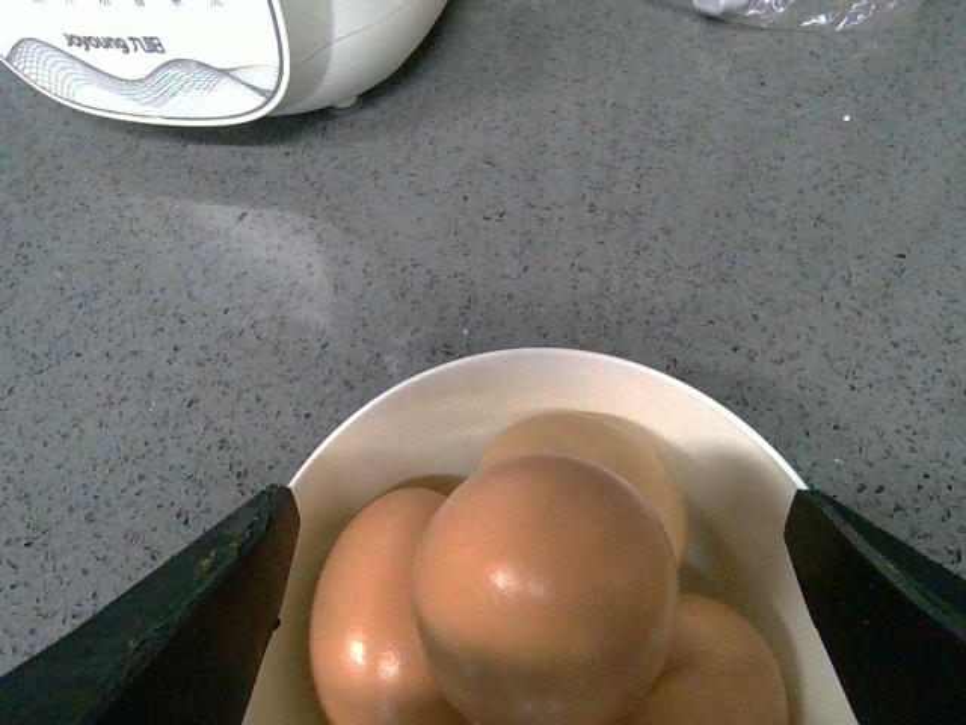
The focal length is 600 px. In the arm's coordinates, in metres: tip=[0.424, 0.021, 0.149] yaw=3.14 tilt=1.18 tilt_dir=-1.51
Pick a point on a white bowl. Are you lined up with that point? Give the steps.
White bowl: pixel (433, 423)
Spot straight below the gripper: (531, 504)
Offset right in the image ≈ -0.025 m
Offset up in the image ≈ 0.036 m
Image right, in the arm's axes = (cos(yaw), sin(yaw)) = (cos(3.14), sin(3.14)) = (-1.000, 0.002)
Image up, in the arm's axes = (-sin(yaw), cos(yaw)) = (-0.002, -1.000)
Move = offset right × image right + offset up × image up = -0.025 × (-1.000, 0.002) + 0.036 × (-0.002, -1.000) = (0.025, -0.036) m
Target = tip + move = (0.424, 0.021) + (0.025, -0.036) = (0.449, -0.015) m
Distance to move = √(0.025² + (-0.036)²) = 0.044 m
Lined up (within 0.02 m)? 0.044 ≥ 0.02, so no
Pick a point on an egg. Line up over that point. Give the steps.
Egg: pixel (545, 570)
Spot straight below the gripper: (531, 504)
Offset right in the image ≈ 0.002 m
Offset up in the image ≈ -0.014 m
Image right, in the arm's axes = (cos(yaw), sin(yaw)) = (cos(3.14), sin(3.14)) = (-1.000, 0.002)
Image up, in the arm's axes = (-sin(yaw), cos(yaw)) = (-0.002, -1.000)
Move = offset right × image right + offset up × image up = 0.002 × (-1.000, 0.002) + (-0.014) × (-0.002, -1.000) = (-0.002, 0.014) m
Target = tip + move = (0.424, 0.021) + (-0.002, 0.014) = (0.422, 0.035) m
Distance to move = √((-0.002)² + 0.014²) = 0.014 m
Already lined up (within 0.02 m)? 0.014 < 0.02, so yes
